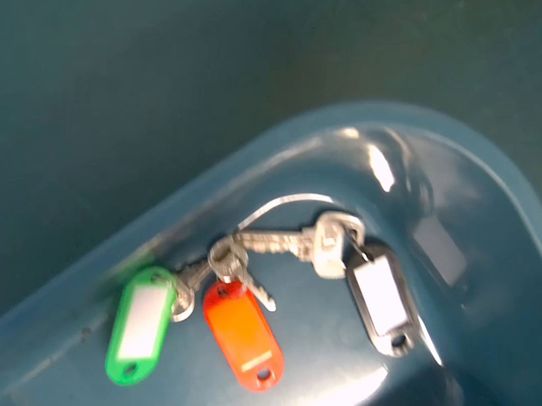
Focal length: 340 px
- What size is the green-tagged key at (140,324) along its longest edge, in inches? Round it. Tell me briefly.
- Best guess, 2 in.
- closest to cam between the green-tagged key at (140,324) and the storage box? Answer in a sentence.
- Pretty sure it's the storage box.
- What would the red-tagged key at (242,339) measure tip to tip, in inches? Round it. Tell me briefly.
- Maybe 2 in.
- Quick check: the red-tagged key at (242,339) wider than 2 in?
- no
